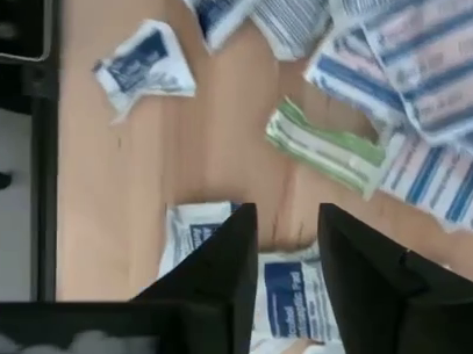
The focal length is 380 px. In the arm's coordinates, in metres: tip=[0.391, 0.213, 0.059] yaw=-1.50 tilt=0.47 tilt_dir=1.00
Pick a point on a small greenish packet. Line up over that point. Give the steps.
Small greenish packet: at (350, 159)
Spot straight below the gripper: (338, 190)
Offset right in the image ≈ 0.006 m
Offset up in the image ≈ 0.014 m
Image right, in the arm's axes = (cos(yaw), sin(yaw)) = (cos(-1.50), sin(-1.50)) = (0.071, -0.997)
Image up, in the arm's axes = (-sin(yaw), cos(yaw)) = (0.997, 0.071)
Move = offset right × image right + offset up × image up = 0.006 × (0.071, -0.997) + 0.014 × (0.997, 0.071) = (0.014, -0.005) m
Target = tip + move = (0.391, 0.213) + (0.014, -0.005) = (0.405, 0.208) m
Distance to move = √(0.014² + (-0.005)²) = 0.015 m
Lined up before the move (within 0.02 m)? 0.015 < 0.02, so yes
